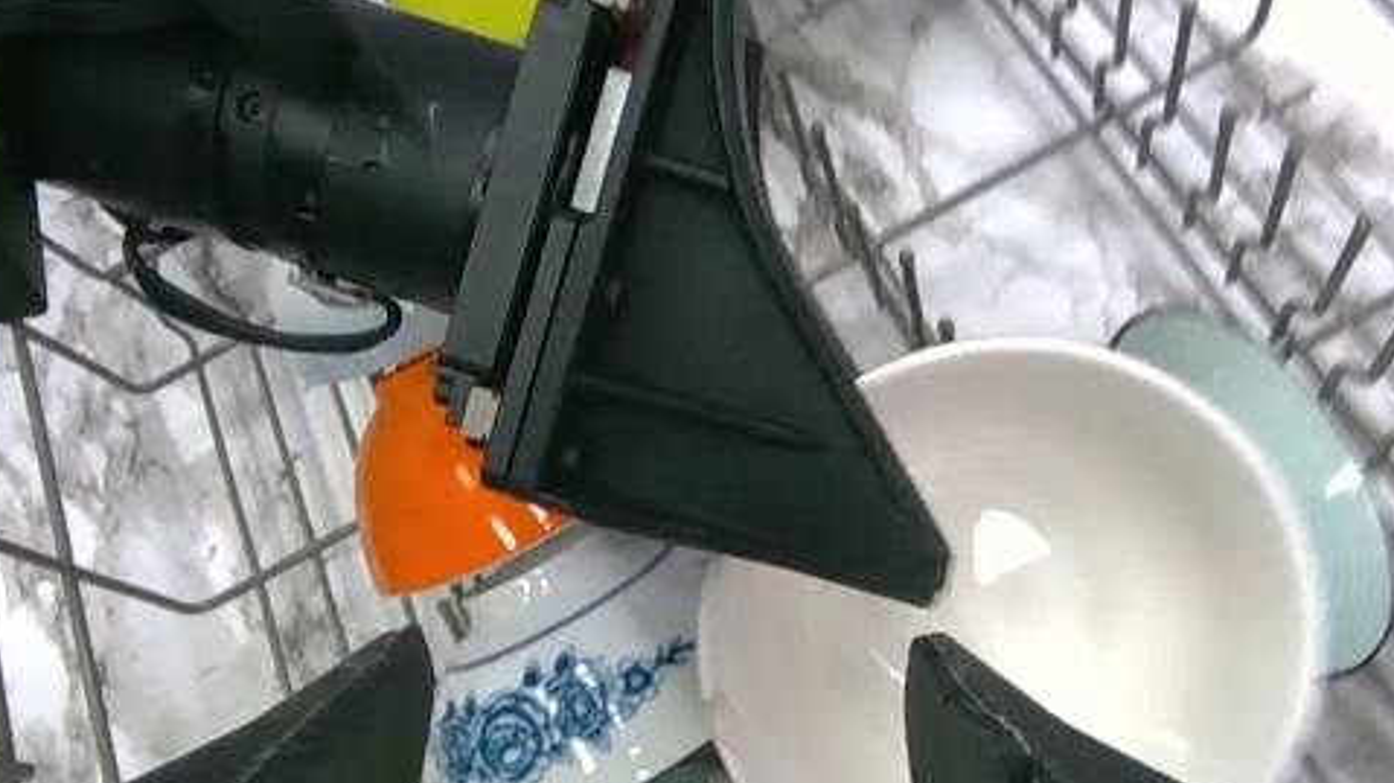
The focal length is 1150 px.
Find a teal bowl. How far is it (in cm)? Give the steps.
Pixel: (1209, 356)
Endpoints: (1177, 311), (1387, 633)
Size in pixels = √((1387 − 1177)² + (633 − 311)²) = 384 px
Actual size ≈ 11.3 cm
Depth = focal length × actual size ÷ size in pixels = 1150 × 11.3 ÷ 384 = 33.8 cm
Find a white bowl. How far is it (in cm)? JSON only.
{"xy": [568, 694], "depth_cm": 28.9}
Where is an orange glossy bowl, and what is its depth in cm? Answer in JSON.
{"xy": [432, 525], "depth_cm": 33.0}
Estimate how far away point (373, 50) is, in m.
0.214
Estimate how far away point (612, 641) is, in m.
0.294
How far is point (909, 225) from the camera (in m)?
0.459
